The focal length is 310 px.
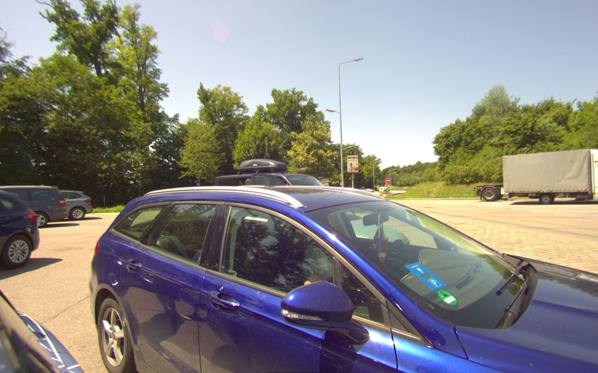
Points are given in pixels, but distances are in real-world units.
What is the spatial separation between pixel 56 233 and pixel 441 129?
53.3 meters

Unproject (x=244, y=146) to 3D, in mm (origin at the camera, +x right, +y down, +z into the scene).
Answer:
(-5576, -4275, 35103)

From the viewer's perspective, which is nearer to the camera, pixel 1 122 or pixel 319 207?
pixel 319 207

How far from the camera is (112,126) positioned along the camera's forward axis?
1057 inches

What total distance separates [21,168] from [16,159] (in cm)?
68

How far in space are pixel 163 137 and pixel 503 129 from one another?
41.7 meters

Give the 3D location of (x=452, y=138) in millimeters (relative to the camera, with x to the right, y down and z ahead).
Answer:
(23461, -6708, 46012)

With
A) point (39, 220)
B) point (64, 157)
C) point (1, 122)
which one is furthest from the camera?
point (64, 157)

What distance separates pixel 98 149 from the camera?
1085 inches

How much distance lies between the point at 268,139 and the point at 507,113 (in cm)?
3628

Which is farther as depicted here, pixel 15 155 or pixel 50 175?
pixel 50 175

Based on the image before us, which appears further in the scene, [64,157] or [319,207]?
[64,157]

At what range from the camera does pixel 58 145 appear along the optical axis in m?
24.0

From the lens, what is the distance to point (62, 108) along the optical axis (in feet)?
88.4

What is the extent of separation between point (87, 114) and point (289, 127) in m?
48.8

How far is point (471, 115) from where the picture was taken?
193ft

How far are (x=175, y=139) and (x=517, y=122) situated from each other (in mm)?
41247

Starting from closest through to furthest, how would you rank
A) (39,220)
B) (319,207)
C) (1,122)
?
(319,207) → (39,220) → (1,122)

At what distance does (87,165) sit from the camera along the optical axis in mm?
24919

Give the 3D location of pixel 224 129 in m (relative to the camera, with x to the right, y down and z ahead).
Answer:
(-9.76, -7.70, 43.62)

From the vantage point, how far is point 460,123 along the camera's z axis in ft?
163

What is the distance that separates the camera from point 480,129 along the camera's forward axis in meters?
47.7

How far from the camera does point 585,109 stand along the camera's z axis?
36305 mm
